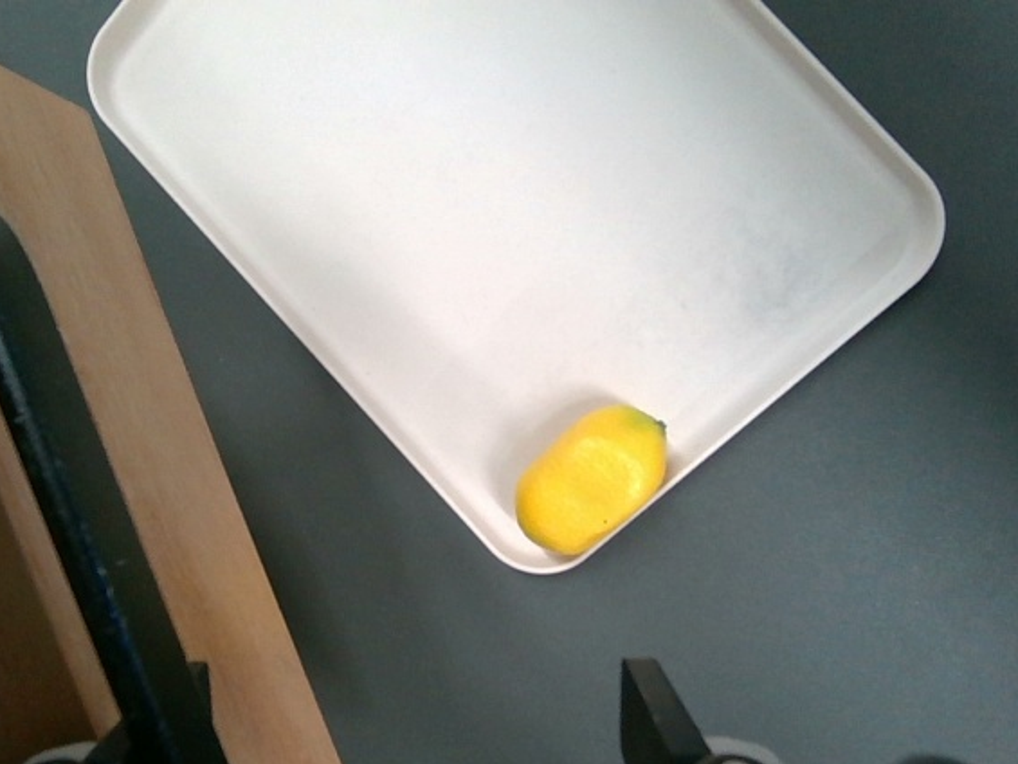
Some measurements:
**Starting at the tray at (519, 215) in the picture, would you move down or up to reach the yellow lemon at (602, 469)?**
down

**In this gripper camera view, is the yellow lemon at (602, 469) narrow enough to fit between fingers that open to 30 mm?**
no

